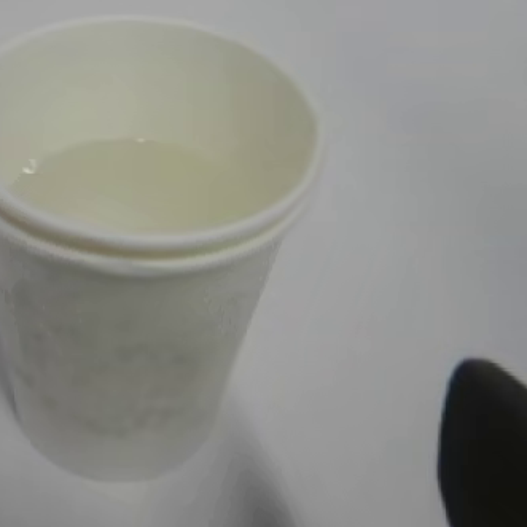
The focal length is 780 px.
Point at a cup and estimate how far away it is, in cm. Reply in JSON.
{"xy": [121, 320], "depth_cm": 13.0}
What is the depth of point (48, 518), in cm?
16.8
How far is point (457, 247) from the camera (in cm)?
25.1
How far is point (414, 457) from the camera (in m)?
0.188
